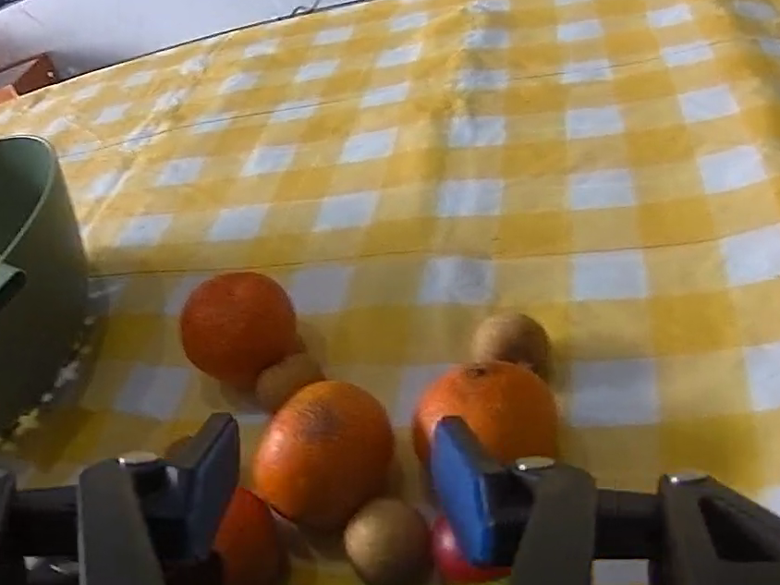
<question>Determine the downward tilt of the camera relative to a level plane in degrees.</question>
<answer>42</answer>
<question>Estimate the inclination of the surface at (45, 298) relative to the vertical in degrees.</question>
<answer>16</answer>
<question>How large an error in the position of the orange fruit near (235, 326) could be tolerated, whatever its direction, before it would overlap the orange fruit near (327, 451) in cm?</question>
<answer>4.7</answer>
